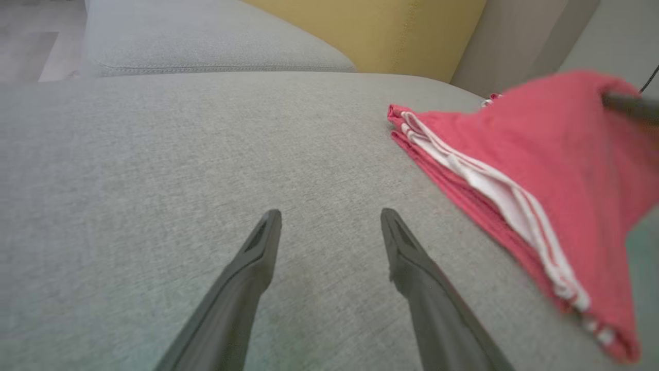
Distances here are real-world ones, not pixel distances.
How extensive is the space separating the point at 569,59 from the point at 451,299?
104.6cm

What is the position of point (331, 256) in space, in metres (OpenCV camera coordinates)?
(0.001, 0.028, 0.120)

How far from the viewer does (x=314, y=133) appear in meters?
0.197

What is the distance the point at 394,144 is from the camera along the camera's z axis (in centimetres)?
21.2

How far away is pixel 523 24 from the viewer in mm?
632

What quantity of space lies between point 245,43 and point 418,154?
1.512ft

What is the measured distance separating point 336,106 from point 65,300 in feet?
0.754

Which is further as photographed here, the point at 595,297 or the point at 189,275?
the point at 595,297

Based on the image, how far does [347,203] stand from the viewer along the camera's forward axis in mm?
148

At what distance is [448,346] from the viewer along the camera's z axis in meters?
0.059

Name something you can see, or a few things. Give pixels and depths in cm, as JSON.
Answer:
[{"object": "garment", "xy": [540, 155], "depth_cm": 18.0}]

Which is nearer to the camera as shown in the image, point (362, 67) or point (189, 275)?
point (189, 275)

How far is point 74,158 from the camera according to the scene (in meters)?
0.130

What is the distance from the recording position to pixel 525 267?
147mm

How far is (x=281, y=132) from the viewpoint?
189 mm

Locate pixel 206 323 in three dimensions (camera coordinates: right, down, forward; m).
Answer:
(-0.030, 0.030, 0.060)

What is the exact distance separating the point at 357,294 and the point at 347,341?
19mm

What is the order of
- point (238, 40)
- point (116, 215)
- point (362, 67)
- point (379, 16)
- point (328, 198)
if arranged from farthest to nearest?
point (362, 67) → point (379, 16) → point (238, 40) → point (328, 198) → point (116, 215)
